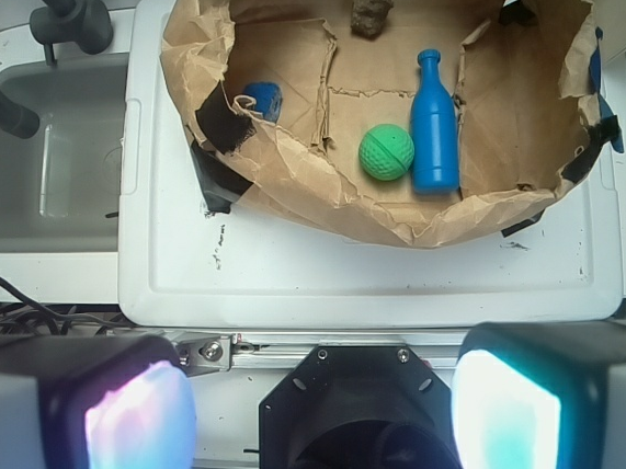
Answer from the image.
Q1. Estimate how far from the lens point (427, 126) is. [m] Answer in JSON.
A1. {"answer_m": 0.261}

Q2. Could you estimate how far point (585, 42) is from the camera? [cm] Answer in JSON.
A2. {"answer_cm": 17.3}

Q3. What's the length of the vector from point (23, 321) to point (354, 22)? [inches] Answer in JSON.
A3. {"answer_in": 15.3}

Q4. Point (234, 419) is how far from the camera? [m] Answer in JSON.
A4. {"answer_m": 0.279}

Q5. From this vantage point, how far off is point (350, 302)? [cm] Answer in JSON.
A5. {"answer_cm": 27.5}

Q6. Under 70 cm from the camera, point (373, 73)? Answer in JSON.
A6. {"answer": true}

